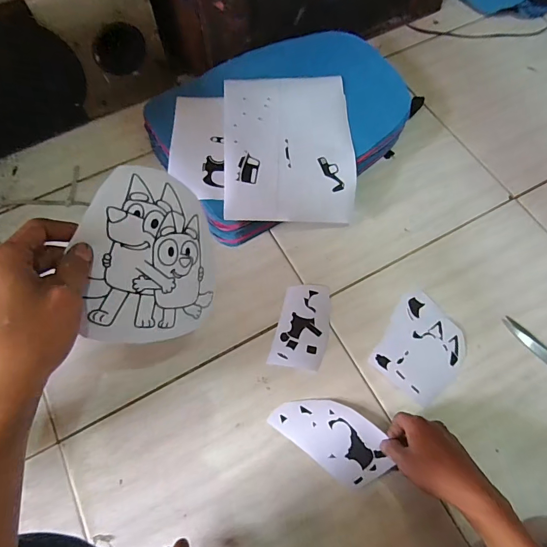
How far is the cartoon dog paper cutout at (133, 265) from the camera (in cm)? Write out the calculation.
Edges: (138, 165), (138, 343)
Actual size ≈ 16.7 cm
Size in the image = 343 − 165 = 178 px
Focal length ≈ 390 px
Depth = focal length × actual size / size in the image = 390 × 16.7 / 178 = 36.6 cm
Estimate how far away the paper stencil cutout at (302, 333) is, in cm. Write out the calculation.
Edges: (316, 285), (293, 368)
Actual size ≈ 12.6 cm
Size in the image = √((316 − 293)² + (368 − 285)²) = 86 px
Depth = focal length × actual size / size in the image = 390 × 12.6 / 86 = 57.1 cm
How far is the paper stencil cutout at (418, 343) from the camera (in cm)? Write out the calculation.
Edges: (390, 319), (455, 377)
Actual size ≈ 12.5 cm
Size in the image = √((455 − 390)² + (377 − 319)²) = 87 px
Depth = focal length × actual size / size in the image = 390 × 12.5 / 87 = 56.0 cm
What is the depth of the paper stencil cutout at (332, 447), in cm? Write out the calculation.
Edges: (290, 401), (382, 475)
Actual size ≈ 15.5 cm
Size in the image = √((382 − 290)² + (475 − 401)²) = 118 px
Depth = focal length × actual size / size in the image = 390 × 15.5 / 118 = 51.2 cm
